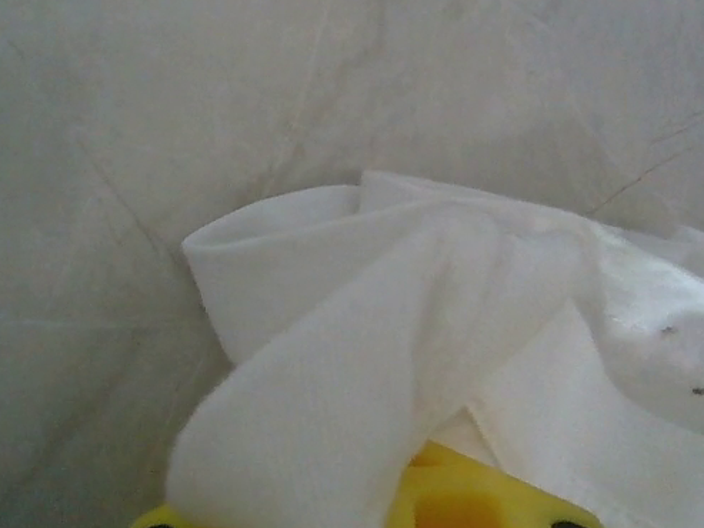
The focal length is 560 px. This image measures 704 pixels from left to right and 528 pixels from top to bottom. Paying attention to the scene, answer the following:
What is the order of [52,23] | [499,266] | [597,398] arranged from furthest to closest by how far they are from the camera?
[597,398] > [499,266] > [52,23]

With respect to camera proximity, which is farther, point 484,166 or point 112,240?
point 484,166

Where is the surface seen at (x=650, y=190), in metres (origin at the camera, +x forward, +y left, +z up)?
(0.139, -0.075, 0.018)

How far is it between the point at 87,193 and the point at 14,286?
13 mm

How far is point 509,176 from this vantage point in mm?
108

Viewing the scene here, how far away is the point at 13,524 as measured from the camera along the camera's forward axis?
68mm

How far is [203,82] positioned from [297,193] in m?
0.020

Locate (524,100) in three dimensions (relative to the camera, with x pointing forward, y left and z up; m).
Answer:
(0.106, -0.033, 0.031)

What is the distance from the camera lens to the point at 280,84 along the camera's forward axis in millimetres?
78

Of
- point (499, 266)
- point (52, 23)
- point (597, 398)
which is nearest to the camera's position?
point (52, 23)

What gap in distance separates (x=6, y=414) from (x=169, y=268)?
0.082 ft

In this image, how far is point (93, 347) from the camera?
70mm

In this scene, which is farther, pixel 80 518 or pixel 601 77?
pixel 601 77

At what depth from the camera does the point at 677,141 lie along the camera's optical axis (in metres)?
0.142

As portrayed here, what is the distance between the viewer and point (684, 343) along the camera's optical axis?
0.119 m

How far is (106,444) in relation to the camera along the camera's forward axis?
0.073m

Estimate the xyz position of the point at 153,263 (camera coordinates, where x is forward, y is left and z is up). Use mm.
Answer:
(72, 26, 0)

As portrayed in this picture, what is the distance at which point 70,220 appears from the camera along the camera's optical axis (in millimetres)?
66

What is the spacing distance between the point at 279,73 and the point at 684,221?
12.6 cm

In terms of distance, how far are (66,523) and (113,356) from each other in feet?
0.073

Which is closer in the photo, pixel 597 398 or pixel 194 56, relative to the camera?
pixel 194 56

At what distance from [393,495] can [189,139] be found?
0.169ft

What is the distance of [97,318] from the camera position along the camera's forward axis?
70mm
